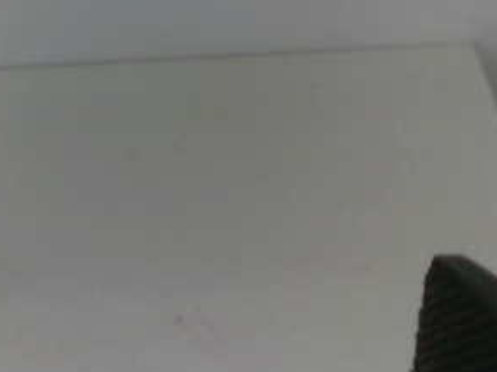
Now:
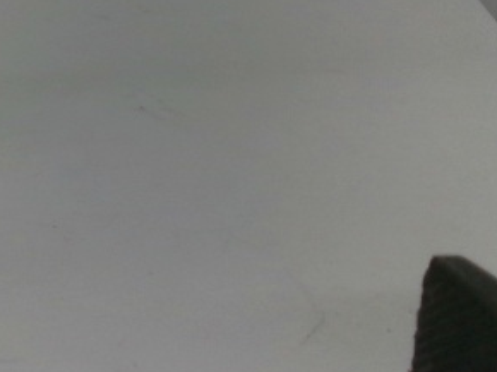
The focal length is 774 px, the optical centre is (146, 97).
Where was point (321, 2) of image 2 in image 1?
[357, 137]
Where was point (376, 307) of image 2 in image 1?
out of view
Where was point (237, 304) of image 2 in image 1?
out of view
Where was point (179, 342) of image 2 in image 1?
out of view
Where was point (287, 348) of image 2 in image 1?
out of view
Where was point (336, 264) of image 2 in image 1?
out of view
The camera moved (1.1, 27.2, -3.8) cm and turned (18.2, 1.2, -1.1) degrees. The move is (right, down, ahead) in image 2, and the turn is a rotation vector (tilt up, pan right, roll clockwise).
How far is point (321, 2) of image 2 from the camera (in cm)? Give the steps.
In image 1: (357, 137)
Lens distortion: small
With the camera's turn undone = (357, 137) rotated by (-18.2, -1.2, 1.1) degrees = (351, 400)
Parallax in y = 400 − 2 = 398 px
Pixels from centre = 400 − 97 = 303 px
Depth = (focal length × move down − pixels from centre × move ahead) / parallax = (774 × 27.2 − 303 × (-3.8)) / 398 = (21052.8 − (-1151.4)) / 398 = 22204.2 / 398 = 55.8 cm
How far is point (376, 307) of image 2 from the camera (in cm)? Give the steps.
In image 1: out of view, so can't triangulate
Estimated depth ≈ 32.0 cm
